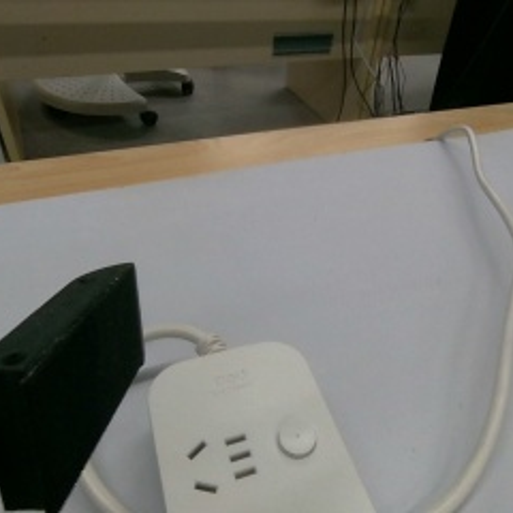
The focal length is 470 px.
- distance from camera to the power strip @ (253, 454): 17 centimetres
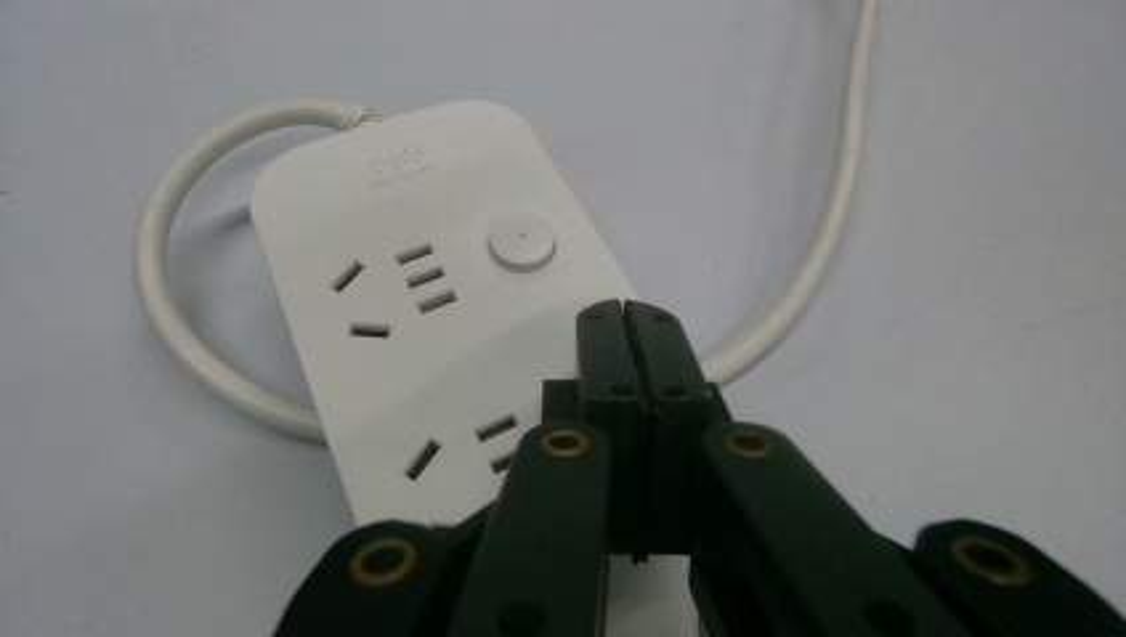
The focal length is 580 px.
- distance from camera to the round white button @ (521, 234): 12 centimetres
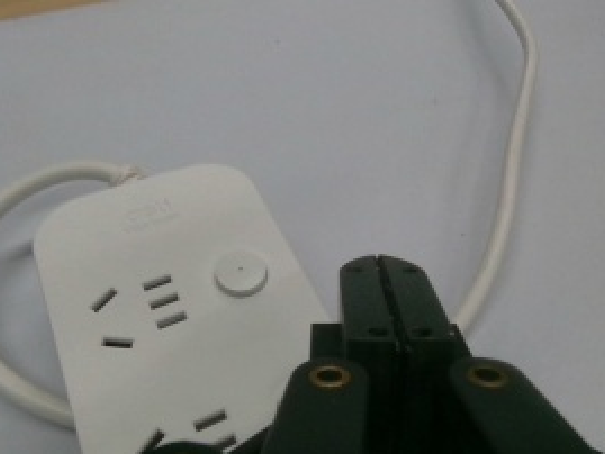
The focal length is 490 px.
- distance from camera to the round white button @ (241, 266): 14 centimetres
